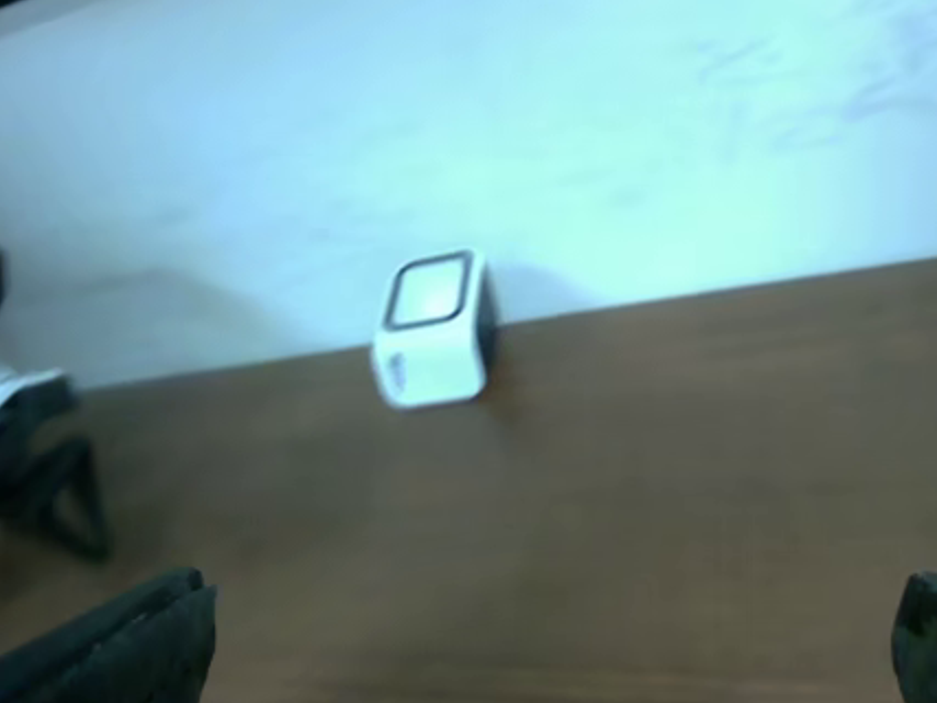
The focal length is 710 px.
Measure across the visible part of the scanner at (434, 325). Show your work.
Physical size ≈ 13.5 cm
Edge pixels: (434, 255), (434, 403)
Size in the image = 403 - 255 = 148 px
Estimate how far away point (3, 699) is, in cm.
6.0
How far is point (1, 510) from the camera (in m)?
0.370
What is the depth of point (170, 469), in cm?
62.2
